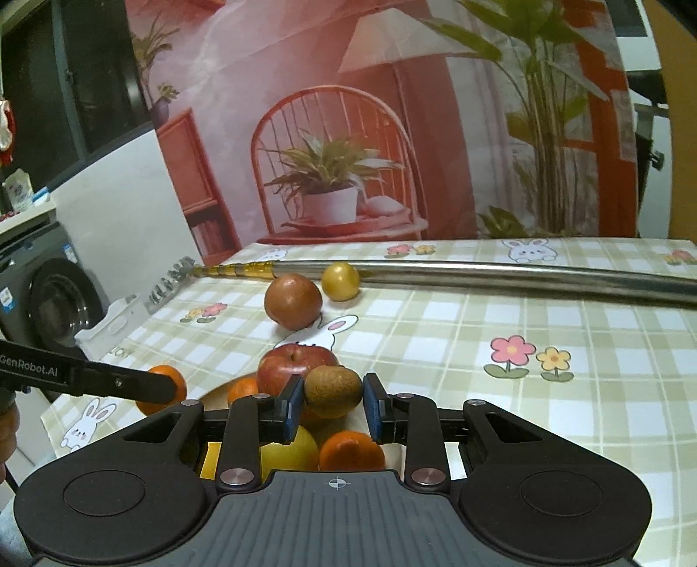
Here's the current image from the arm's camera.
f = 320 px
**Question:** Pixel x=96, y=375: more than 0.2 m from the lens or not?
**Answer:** No

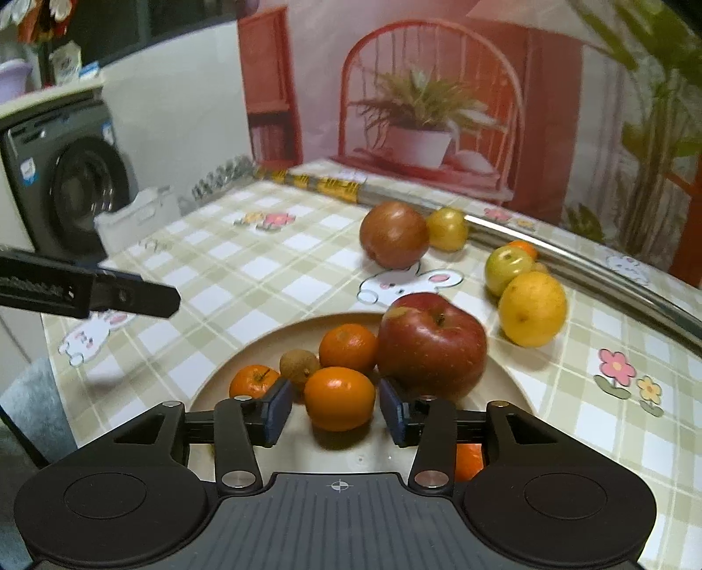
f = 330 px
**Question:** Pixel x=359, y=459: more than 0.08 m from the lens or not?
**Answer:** Yes

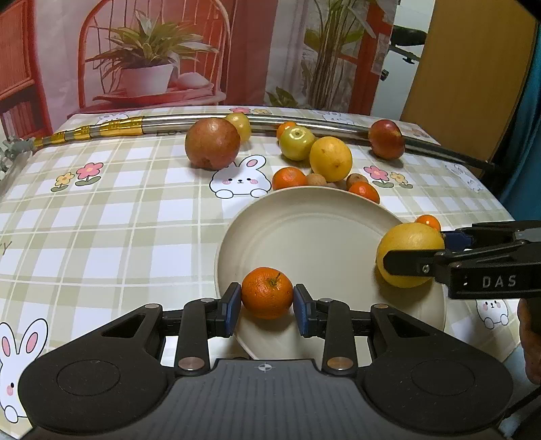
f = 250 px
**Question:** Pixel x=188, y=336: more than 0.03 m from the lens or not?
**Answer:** Yes

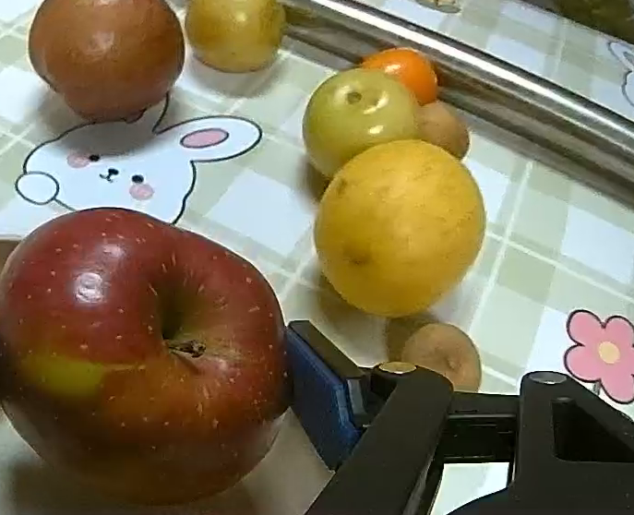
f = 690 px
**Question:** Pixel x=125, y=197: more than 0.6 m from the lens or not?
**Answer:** No

